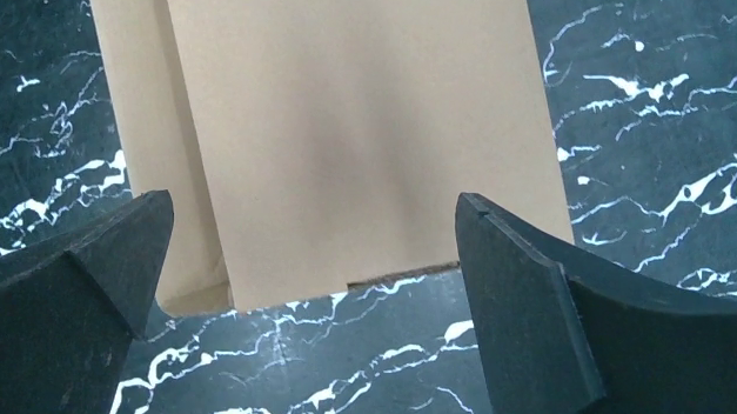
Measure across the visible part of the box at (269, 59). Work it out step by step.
Actual size ≈ 23.5 cm
Opposite edges: (112, 93), (526, 6)
Size in the image = √((526 − 112)² + (93 − 6)²) = 423 px
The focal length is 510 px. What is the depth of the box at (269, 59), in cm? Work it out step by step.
Distance = focal length × actual size / size in the image = 510 × 23.5 / 423 = 28.3 cm
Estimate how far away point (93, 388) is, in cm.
10.0
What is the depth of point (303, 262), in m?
0.27
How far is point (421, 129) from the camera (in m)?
0.26
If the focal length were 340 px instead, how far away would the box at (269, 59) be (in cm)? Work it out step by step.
Distance = focal length × actual size / size in the image = 340 × 23.5 / 423 = 18.9 cm
